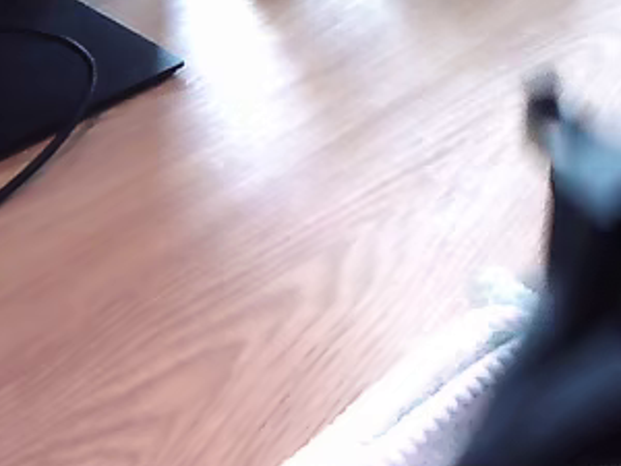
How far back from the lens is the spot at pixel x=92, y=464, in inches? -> roughly 12.2 in
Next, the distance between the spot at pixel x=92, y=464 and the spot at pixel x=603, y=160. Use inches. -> roughly 7.5 in
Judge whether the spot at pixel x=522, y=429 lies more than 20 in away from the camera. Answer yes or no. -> no
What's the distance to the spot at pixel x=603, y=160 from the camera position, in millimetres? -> roughly 216 mm
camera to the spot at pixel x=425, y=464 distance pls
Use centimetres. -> roughly 25.0 cm
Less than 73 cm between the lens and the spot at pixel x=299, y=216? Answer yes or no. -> yes
